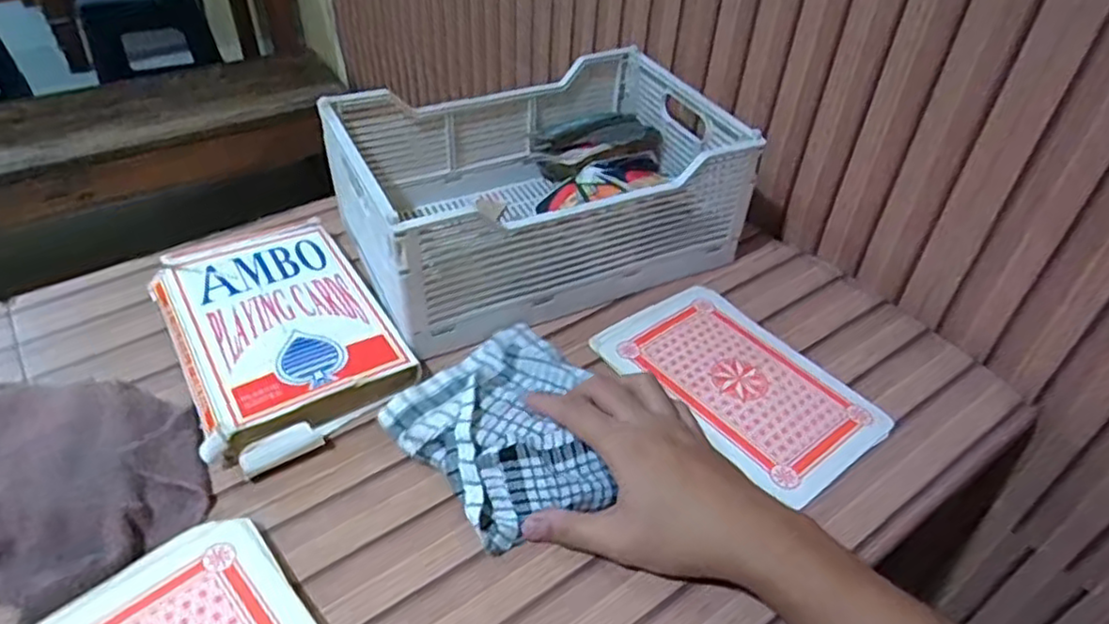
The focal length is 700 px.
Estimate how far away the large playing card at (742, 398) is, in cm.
51.5
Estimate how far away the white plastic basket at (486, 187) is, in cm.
59.4
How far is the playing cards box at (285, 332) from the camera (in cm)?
51.7
